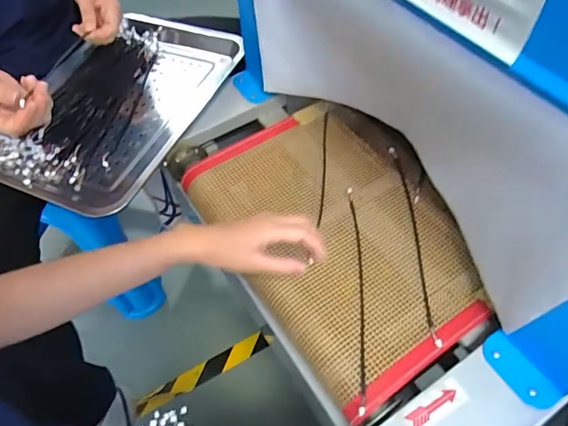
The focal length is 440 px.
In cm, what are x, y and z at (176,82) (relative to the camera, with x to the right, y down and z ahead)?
(-18.0, -21.9, 73.2)

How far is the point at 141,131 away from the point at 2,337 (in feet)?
1.16

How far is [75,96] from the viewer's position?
0.67m

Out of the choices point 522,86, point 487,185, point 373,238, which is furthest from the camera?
point 373,238

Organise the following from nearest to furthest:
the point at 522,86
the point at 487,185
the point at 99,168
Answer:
the point at 522,86, the point at 487,185, the point at 99,168

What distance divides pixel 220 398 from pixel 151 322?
0.936ft

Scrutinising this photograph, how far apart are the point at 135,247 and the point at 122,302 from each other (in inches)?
28.95

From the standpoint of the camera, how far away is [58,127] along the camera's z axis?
63.3 centimetres

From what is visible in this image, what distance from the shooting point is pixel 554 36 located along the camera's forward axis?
26.9 cm

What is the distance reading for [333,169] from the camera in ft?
2.05

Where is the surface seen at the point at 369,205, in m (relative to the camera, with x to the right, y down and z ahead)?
(0.114, -0.010, 0.577)

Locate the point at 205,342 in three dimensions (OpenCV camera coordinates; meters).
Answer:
(-0.206, 0.337, 1.136)

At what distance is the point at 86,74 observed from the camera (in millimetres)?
696

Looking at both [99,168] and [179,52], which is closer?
[99,168]

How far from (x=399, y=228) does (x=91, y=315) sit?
885mm

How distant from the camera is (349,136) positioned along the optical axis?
2.127 feet

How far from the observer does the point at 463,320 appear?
47.8 centimetres

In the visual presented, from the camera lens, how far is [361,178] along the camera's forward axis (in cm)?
61.2

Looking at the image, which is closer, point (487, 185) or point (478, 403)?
point (478, 403)

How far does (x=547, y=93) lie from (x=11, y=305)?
18.25 inches

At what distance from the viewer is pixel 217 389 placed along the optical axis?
3.297 ft

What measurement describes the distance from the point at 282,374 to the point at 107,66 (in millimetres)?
740

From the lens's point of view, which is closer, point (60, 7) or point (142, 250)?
point (142, 250)
